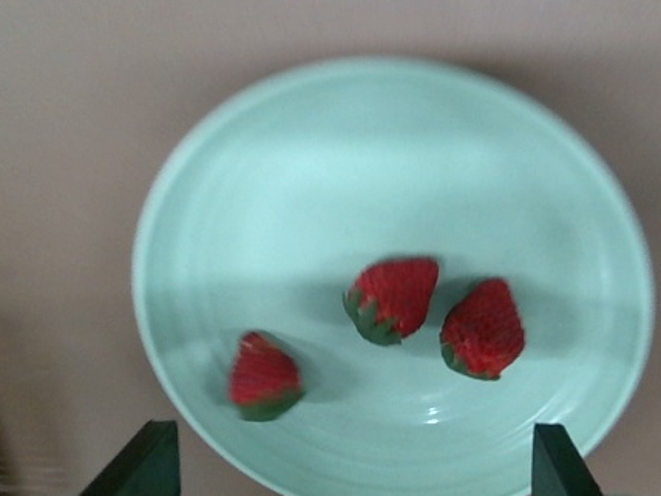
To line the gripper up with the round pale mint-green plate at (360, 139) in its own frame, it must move 83 mm up.
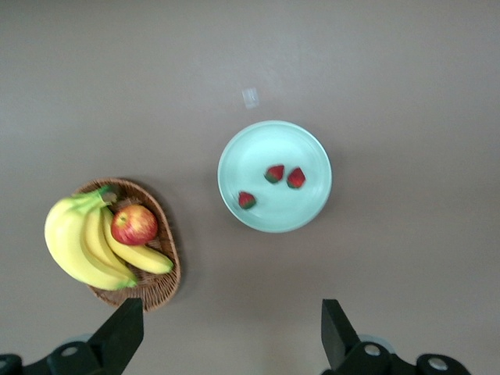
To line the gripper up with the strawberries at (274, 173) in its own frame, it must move 60 mm up.
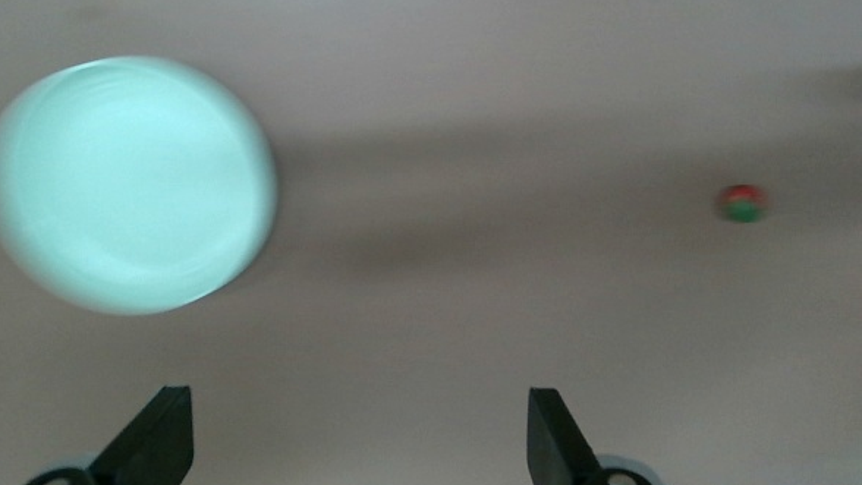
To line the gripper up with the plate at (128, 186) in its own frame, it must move 35 mm up.
